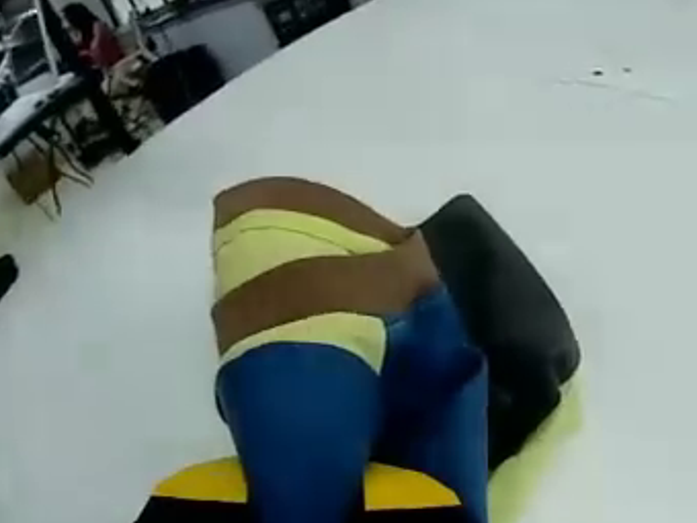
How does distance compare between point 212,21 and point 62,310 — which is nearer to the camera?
point 62,310

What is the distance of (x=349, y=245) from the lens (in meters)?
0.13

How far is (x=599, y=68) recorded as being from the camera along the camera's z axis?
1.088 ft

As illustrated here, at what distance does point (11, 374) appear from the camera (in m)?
0.27

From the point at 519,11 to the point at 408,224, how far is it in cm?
45.2

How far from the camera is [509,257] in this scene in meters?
0.20

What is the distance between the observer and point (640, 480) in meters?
0.12

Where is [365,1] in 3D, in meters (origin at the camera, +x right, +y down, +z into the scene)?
(0.122, -1.318, 1.913)

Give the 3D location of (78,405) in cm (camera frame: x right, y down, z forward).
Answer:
(-16.9, 9.3, 22.5)

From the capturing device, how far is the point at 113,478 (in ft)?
0.60

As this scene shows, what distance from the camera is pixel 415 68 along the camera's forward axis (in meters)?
0.42

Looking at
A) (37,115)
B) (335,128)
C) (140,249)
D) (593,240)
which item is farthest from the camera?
(37,115)

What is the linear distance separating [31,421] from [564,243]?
13.89 inches

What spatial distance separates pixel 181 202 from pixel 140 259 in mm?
72

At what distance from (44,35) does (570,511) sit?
0.70m

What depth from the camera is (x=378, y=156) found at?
31.8cm

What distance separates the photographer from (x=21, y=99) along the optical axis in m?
0.59

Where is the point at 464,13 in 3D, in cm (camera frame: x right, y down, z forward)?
(17.5, -35.2, 53.2)

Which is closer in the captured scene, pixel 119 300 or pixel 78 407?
pixel 78 407

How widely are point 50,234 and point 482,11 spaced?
0.65m

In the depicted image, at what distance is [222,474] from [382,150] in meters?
0.28

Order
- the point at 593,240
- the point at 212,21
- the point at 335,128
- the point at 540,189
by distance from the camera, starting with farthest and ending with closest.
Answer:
the point at 212,21, the point at 335,128, the point at 540,189, the point at 593,240

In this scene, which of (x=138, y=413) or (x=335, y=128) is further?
(x=335, y=128)
